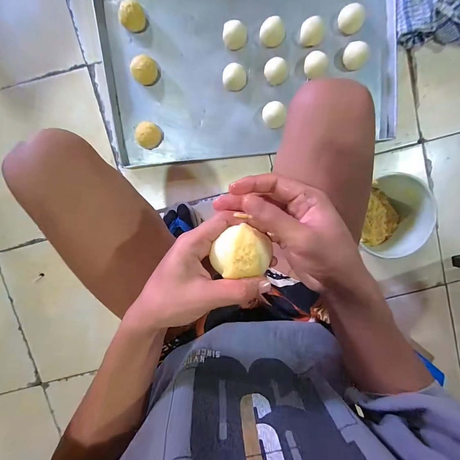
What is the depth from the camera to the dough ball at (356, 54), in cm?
60.9
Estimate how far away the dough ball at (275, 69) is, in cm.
61.1
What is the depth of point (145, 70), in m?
0.593
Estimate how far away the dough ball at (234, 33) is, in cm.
60.1
